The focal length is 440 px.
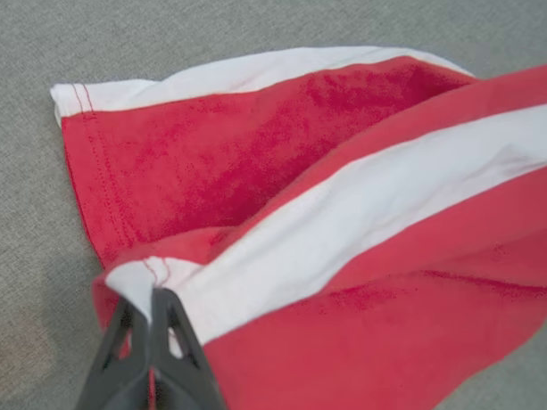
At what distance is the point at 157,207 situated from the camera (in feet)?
0.672

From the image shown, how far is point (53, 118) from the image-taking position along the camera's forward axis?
0.206m

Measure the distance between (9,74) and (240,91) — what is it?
11.6cm

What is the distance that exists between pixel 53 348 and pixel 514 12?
39.6 cm

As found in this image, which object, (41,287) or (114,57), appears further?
(114,57)

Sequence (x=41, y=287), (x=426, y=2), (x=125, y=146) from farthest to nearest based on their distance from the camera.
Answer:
(x=426, y=2) > (x=125, y=146) > (x=41, y=287)

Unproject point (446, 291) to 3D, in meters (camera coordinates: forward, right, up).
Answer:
(0.234, 0.083, -0.043)

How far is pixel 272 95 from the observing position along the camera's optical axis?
0.777 feet

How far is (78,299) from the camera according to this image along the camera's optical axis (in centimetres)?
18.2

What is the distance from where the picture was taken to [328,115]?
24.3 cm

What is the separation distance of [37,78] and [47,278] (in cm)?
10.4

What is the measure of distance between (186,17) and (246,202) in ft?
0.399

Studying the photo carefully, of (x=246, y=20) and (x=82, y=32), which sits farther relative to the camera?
(x=246, y=20)

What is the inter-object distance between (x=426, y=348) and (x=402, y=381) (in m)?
0.021

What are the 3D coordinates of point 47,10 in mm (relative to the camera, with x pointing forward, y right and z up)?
(227, -118, 106)

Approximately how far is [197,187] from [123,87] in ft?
0.209

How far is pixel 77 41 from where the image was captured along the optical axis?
22.7 centimetres

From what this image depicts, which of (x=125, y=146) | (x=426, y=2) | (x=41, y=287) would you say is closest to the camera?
(x=41, y=287)

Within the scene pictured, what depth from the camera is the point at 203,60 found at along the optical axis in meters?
0.257

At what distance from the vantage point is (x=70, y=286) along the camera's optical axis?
0.598ft

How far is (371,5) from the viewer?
0.334m

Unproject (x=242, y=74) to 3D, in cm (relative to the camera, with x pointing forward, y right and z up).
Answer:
(23.8, -1.6, 6.7)
